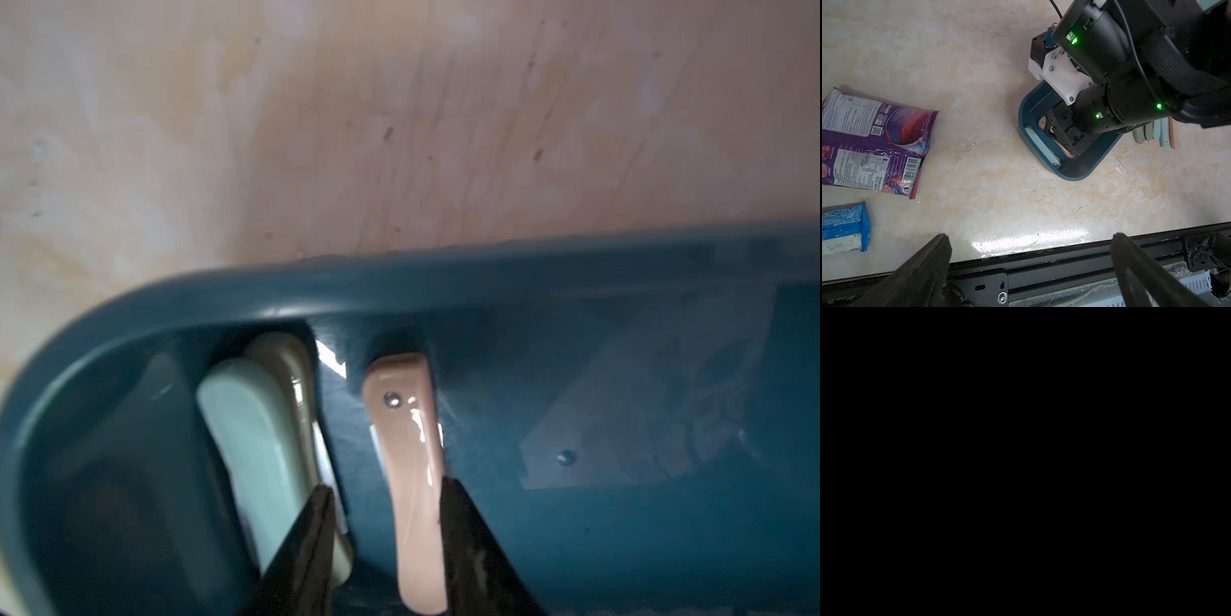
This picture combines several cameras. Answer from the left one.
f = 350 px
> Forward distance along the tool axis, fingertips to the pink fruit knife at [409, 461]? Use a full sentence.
Along the gripper's pointing direction, the pink fruit knife at [409, 461] lies ahead of the fingertips by 0.6 in.
